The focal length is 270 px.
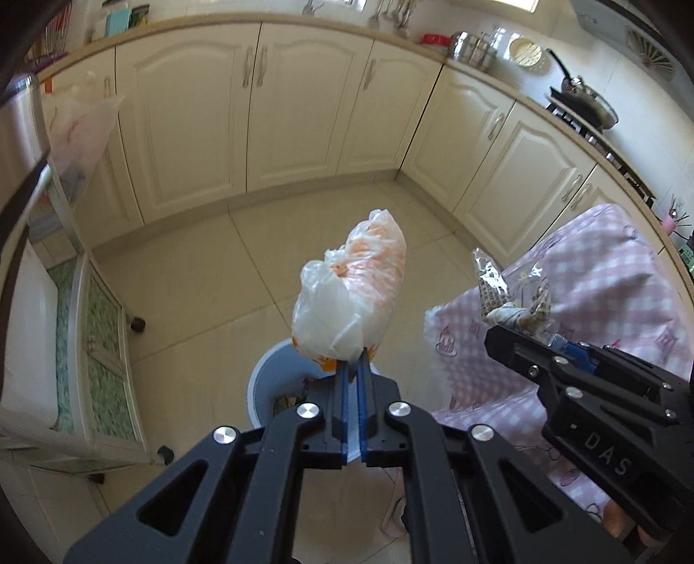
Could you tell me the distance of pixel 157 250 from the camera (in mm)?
797

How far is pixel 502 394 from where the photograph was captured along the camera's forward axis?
0.332m

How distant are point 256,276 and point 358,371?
32.11 inches

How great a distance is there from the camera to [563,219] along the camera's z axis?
0.766m

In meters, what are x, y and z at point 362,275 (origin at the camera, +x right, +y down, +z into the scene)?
(0.007, -0.008, 0.140)

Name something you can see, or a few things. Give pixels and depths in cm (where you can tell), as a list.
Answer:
- wrapper (508, 295)
- bin (269, 369): 47.2 cm

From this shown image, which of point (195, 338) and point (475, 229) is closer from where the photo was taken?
point (195, 338)

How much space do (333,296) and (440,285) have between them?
1.002 meters

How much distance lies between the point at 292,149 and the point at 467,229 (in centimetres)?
87.6

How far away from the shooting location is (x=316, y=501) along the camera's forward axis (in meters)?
0.505

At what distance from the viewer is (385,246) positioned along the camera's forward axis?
15.2cm

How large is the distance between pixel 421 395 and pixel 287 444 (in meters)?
0.775

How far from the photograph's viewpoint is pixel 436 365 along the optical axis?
1.542ft

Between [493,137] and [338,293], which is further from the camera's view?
[493,137]

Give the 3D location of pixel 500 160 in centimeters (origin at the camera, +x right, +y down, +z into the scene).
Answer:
(63.6, -54.8, 89.9)

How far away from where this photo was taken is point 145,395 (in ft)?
1.754

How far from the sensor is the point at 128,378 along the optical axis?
17.37 inches

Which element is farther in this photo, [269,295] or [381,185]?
[381,185]
